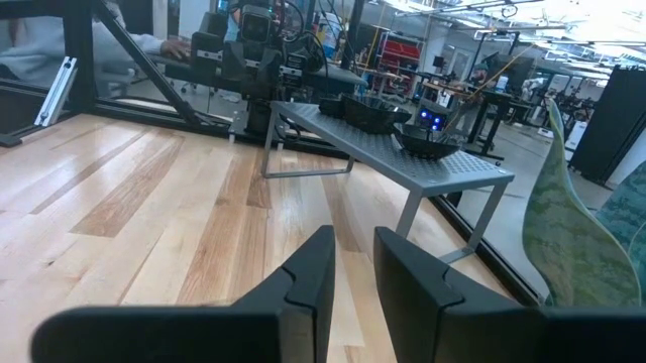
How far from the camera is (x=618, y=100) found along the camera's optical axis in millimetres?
4521

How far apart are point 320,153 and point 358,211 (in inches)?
10.52

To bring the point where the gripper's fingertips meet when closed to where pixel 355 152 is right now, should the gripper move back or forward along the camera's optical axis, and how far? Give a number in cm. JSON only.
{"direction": "forward", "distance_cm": 27.3}

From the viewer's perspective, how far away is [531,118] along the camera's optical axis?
4.741 meters

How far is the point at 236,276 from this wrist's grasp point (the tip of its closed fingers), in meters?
0.267

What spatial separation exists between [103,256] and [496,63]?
4.963 m

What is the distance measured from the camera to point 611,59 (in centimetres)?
398.3

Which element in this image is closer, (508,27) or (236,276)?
(236,276)

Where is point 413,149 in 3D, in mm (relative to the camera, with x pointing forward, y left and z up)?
(413, -113, 46)

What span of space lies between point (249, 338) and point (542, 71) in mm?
5261

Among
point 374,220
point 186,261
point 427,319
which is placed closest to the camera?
point 427,319

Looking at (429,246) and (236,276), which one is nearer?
(236,276)

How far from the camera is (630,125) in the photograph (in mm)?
4491

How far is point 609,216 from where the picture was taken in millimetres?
188

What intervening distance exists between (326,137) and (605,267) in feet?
1.031

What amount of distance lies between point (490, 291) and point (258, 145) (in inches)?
28.02

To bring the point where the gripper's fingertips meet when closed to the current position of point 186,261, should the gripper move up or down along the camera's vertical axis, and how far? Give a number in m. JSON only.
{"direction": "down", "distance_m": 0.062}

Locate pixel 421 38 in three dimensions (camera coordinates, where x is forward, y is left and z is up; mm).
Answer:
(4300, -1293, 1941)

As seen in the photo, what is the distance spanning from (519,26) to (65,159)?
498.4 cm

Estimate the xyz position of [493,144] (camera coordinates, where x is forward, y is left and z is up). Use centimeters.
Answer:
(512.6, -266.8, 64.7)

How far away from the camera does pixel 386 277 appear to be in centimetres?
9.0

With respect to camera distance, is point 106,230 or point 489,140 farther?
point 489,140

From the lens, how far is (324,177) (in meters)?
0.653

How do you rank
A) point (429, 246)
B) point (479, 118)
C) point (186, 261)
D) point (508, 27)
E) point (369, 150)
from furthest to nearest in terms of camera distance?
point (479, 118) > point (508, 27) > point (429, 246) > point (369, 150) > point (186, 261)

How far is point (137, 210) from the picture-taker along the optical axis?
41.2cm

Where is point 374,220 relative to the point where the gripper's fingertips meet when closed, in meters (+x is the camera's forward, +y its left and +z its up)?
(0.427, -0.074, -0.038)

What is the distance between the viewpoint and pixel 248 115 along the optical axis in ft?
2.430
